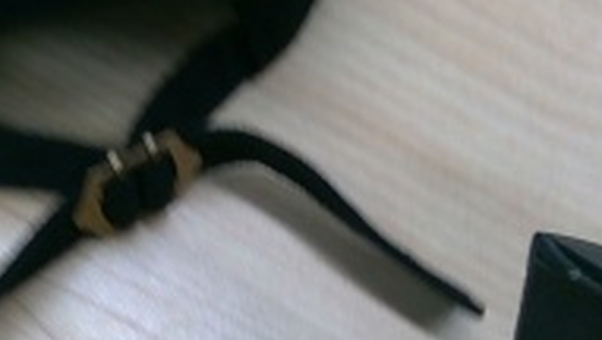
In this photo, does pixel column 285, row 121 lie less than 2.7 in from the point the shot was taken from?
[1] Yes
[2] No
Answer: [2]
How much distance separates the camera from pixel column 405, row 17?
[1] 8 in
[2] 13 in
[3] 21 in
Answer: [1]
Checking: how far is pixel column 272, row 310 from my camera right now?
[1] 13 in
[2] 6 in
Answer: [2]
